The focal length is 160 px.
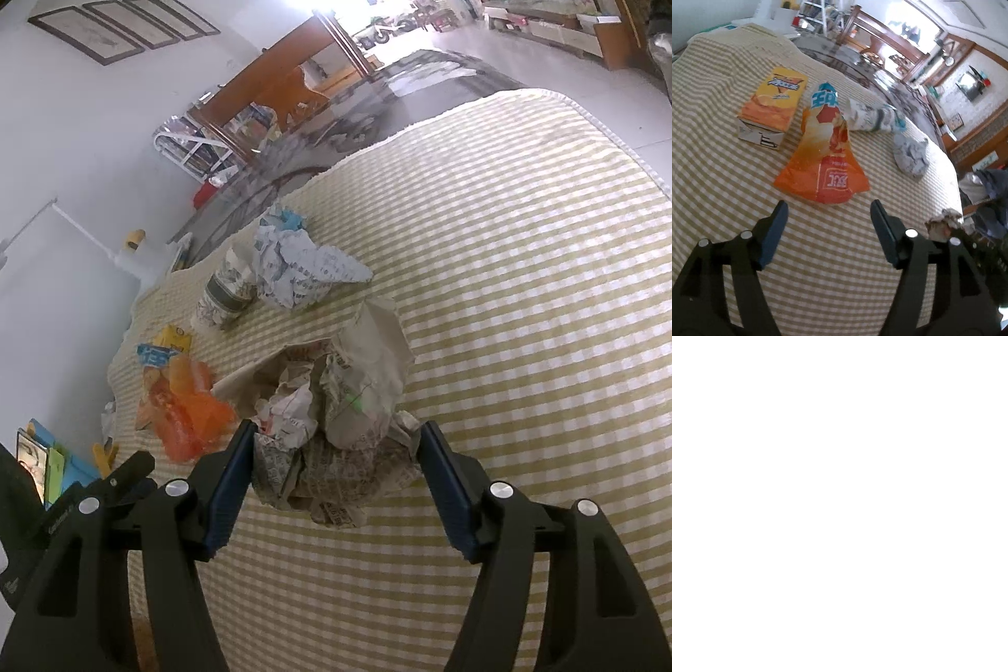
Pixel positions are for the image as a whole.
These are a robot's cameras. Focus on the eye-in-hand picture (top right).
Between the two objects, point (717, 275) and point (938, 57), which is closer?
point (717, 275)

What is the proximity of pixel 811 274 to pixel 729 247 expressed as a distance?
3.92 inches

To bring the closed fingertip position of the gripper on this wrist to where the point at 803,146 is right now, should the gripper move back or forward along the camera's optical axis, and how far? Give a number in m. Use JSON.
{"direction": "forward", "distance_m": 0.024}

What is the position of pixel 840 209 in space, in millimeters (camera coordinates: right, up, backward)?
(1, -48, -180)

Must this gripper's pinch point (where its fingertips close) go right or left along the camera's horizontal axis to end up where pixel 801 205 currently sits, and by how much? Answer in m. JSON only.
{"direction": "left", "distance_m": 0.032}

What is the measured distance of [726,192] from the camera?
125 millimetres

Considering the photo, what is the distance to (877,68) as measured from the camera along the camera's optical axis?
0.54 metres

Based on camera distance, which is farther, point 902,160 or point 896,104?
point 896,104

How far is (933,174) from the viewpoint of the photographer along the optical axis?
1.103 feet

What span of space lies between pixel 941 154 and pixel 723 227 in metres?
0.53

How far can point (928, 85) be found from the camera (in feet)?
10.94

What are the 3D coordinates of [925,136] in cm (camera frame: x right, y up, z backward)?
(25.3, 9.1, -41.5)

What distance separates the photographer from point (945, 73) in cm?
282.9

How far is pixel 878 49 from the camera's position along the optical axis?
57.2 centimetres

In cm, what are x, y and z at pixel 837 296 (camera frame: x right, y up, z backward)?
(0.0, -13.5, -12.7)

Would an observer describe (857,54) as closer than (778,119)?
No

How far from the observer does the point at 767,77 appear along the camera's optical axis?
0.574ft

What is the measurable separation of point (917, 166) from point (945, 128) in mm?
2690

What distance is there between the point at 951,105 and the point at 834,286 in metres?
3.67

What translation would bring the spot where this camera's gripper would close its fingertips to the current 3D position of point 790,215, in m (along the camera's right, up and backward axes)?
(-0.041, -0.017, -0.018)

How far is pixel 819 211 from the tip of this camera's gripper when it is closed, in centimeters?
4.1

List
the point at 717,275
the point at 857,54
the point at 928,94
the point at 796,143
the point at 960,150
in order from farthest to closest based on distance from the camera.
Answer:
the point at 928,94 > the point at 960,150 > the point at 857,54 > the point at 796,143 > the point at 717,275

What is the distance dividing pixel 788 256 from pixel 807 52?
0.45 meters

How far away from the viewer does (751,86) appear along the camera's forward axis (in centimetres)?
19.7

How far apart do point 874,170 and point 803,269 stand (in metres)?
0.17

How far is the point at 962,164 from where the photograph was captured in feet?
6.54

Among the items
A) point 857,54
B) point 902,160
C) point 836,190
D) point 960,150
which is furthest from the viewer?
point 960,150
